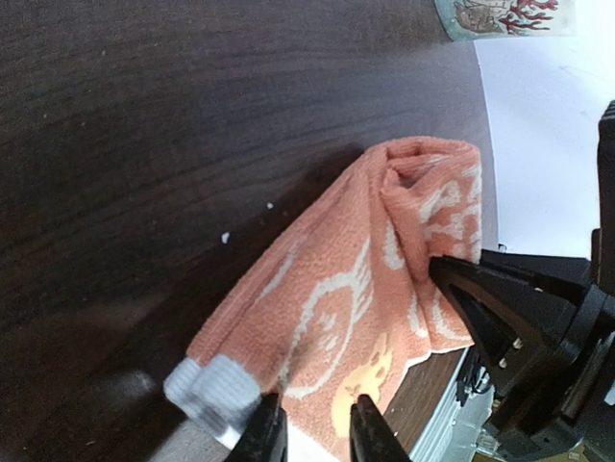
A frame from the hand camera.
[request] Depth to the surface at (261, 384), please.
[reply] Close to 8.5 cm.
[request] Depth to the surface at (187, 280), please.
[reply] Close to 9.1 cm.
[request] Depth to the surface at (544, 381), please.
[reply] Close to 10.0 cm.
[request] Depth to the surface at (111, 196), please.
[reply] Close to 7.2 cm.
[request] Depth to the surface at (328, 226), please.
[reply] Close to 11.4 cm.
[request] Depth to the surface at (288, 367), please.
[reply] Close to 9.9 cm.
